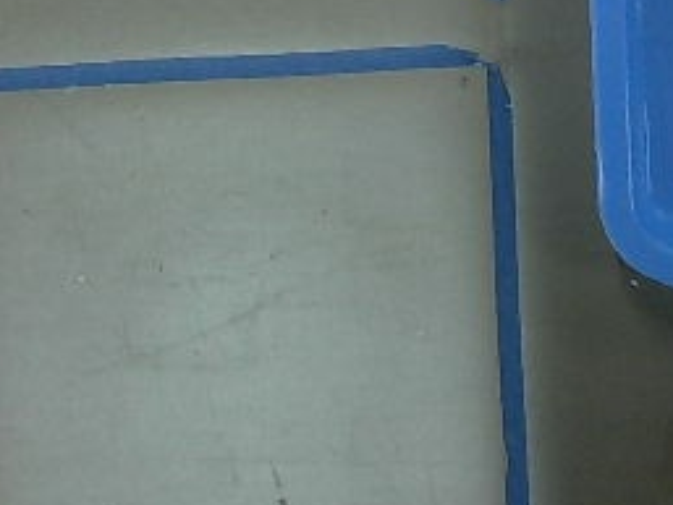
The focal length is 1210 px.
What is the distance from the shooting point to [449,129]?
52.2 cm

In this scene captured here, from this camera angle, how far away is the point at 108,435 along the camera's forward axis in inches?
22.01

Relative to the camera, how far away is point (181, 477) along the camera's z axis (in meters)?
0.558

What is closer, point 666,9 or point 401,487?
point 666,9

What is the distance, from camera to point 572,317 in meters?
0.529

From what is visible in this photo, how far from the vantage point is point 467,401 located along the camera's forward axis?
0.539 meters

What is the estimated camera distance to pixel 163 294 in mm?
547

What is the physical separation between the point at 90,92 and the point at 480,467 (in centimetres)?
23.7

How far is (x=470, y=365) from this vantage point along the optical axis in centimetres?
53.7

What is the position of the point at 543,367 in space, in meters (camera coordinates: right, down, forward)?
(0.090, 0.050, 0.533)

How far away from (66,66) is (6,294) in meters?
0.105

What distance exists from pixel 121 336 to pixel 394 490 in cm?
13.8

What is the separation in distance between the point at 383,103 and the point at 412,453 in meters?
0.154

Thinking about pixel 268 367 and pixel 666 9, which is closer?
pixel 666 9

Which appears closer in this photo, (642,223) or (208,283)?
(642,223)

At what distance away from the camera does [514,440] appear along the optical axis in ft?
1.769

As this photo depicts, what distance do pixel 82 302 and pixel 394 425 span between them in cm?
14.8

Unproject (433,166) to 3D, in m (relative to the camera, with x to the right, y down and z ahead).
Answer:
(0.042, -0.037, 0.525)

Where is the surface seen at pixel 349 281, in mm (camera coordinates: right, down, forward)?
(6, 12, 537)

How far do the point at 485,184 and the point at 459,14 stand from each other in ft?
0.245

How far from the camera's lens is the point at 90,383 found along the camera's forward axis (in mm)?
557
